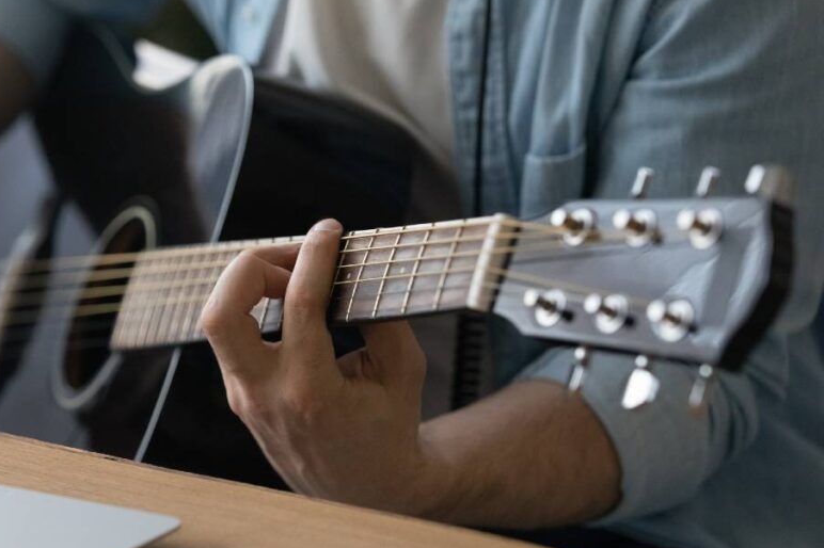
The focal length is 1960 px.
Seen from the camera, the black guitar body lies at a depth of 116.9 cm.
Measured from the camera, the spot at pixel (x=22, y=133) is 139.1 cm away.
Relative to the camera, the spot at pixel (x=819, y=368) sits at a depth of 107.6 cm.
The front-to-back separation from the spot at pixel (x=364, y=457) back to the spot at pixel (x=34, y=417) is 30.4 cm.
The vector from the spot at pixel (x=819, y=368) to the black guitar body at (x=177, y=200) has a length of 38.2 cm.
